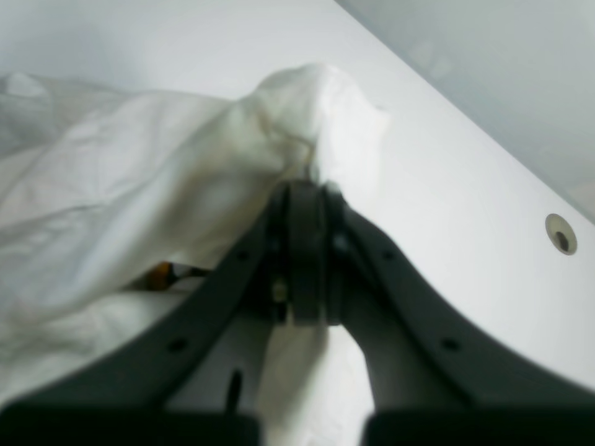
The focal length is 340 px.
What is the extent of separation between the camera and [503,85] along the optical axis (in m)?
0.53

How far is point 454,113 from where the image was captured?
1.757ft

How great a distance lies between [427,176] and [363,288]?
411 millimetres

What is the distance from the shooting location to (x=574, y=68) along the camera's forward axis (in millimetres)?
474

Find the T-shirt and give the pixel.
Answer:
(106, 174)

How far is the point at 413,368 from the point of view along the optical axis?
60 mm

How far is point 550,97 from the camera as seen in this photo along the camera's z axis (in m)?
0.52

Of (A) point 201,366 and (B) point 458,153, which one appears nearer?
(A) point 201,366

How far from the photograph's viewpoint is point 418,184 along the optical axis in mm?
441

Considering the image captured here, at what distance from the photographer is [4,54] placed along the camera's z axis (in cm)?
29.8

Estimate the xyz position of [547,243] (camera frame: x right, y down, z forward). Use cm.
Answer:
(39.0, 3.2, 50.5)

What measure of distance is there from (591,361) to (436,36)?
529 millimetres

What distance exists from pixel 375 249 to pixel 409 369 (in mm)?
30

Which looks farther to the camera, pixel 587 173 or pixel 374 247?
pixel 587 173

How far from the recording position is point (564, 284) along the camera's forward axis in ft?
1.59

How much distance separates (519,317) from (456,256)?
0.12m

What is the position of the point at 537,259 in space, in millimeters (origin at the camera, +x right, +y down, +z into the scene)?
(355, 54, 482)

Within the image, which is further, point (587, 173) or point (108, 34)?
point (587, 173)
